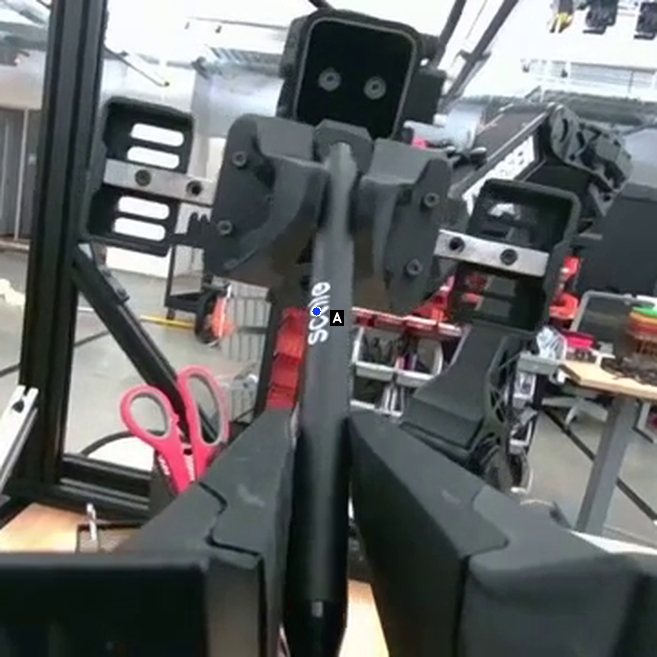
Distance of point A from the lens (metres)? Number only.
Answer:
0.123
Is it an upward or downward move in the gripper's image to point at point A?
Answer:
up
